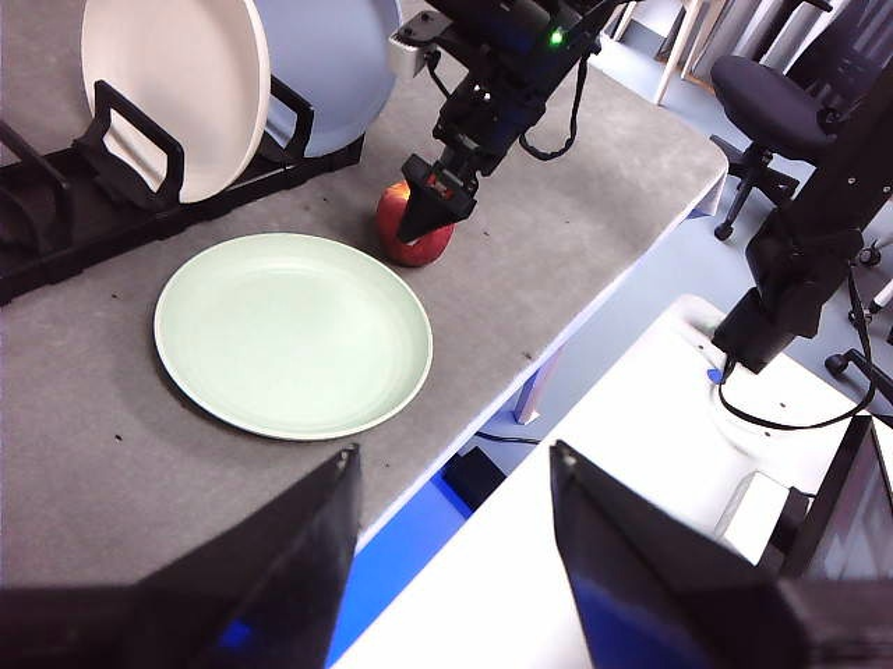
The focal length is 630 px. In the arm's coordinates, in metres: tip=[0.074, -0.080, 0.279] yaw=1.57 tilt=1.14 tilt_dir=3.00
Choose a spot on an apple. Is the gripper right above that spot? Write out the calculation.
Apple: at (416, 254)
Spot straight below the gripper: below the picture
Error right in the picture ≈ 0.037 m
Error up in the picture ≈ 0.369 m
Picture right, in the arm's axes = (cos(yaw), sin(yaw)) = (cos(1.57), sin(1.57)) = (0.001, 1.000)
Picture up, in the arm's axes = (-sin(yaw), cos(yaw)) = (-1.000, 0.001)
Move = error right × picture right + error up × picture up = 0.037 × (0.001, 1.000) + 0.369 × (-1.000, 0.001) = (-0.369, 0.037) m
New position = tip + move = (0.074, -0.080) + (-0.369, 0.037) = (-0.295, -0.043) m
Length of the move = √((-0.369)² + 0.037²) = 0.371 m
Lined up (within 0.02 m)? 0.371 ≥ 0.02, so no
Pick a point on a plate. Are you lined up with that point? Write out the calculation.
Plate: at (289, 335)
Spot straight below the gripper: below the picture
Error right in the picture ≈ -0.054 m
Error up in the picture ≈ 0.266 m
Picture right, in the arm's axes = (cos(yaw), sin(yaw)) = (cos(1.57), sin(1.57)) = (0.001, 1.000)
Picture up, in the arm's axes = (-sin(yaw), cos(yaw)) = (-1.000, 0.001)
Move = error right × picture right + error up × picture up = -0.054 × (0.001, 1.000) + 0.266 × (-1.000, 0.001) = (-0.266, -0.054) m
New position = tip + move = (0.074, -0.080) + (-0.266, -0.054) = (-0.192, -0.134) m
Length of the move = √((-0.266)² + (-0.054)²) = 0.271 m
Lined up (within 0.02 m)? 0.271 ≥ 0.02, so no
